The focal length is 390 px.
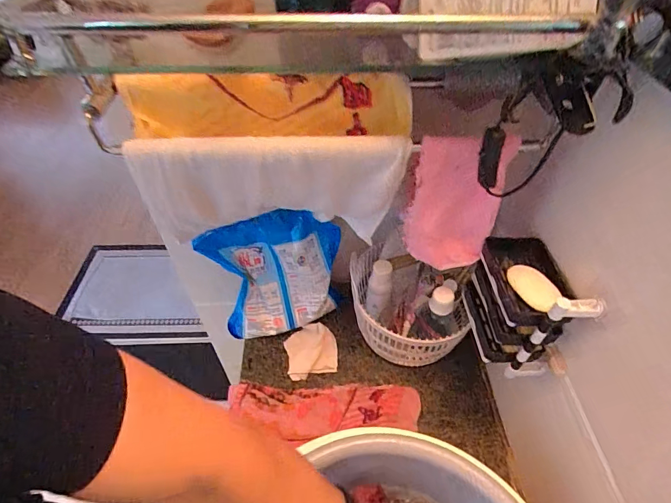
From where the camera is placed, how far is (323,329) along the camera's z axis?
0.756 metres

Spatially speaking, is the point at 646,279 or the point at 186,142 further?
the point at 646,279

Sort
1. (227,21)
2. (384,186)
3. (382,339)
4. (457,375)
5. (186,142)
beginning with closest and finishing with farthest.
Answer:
1. (227,21)
2. (186,142)
3. (384,186)
4. (382,339)
5. (457,375)

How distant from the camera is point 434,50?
0.347 m

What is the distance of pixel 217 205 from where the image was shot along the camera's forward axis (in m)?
0.517

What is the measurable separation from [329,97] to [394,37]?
130mm

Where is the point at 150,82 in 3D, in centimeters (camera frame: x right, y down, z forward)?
(-20.0, -18.4, 42.2)

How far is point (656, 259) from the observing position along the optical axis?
0.516 meters

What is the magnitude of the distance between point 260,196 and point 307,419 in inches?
15.23

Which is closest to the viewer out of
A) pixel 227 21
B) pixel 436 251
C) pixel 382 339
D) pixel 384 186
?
pixel 227 21

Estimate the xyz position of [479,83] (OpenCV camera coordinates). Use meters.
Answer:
(0.173, -0.201, 0.467)

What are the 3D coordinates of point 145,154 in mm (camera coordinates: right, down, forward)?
(-213, -109, 435)

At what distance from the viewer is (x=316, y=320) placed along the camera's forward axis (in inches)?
29.82

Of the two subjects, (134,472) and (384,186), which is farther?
(384,186)

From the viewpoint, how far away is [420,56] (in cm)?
35.0

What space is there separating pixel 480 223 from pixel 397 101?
18.9 centimetres

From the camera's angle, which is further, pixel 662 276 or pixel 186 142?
pixel 662 276

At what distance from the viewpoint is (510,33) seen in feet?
1.089

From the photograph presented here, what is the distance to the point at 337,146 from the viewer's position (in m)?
0.436

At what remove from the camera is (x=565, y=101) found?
356 millimetres

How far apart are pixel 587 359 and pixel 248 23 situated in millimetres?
628

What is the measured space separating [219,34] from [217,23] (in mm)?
22

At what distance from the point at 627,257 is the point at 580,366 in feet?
0.586
